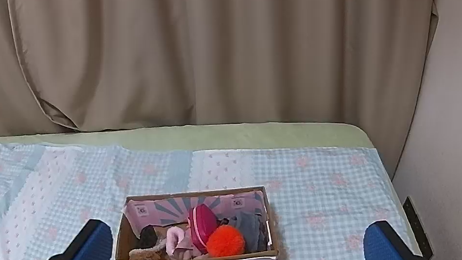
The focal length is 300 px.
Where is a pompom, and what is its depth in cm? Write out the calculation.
Location: (226, 242)
Endpoints: (206, 247), (243, 236)
Apparent span = √((243 − 206)² + (247 − 236)²) = 39 px
Real span ≈ 7.2 cm
Depth = focal length × real span / apparent span = 300 × 7.2 / 39 = 55.4 cm
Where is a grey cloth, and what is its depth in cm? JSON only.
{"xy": [247, 226], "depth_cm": 58.2}
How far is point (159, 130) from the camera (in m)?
0.978
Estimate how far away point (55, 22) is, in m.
0.748
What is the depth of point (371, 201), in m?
0.670
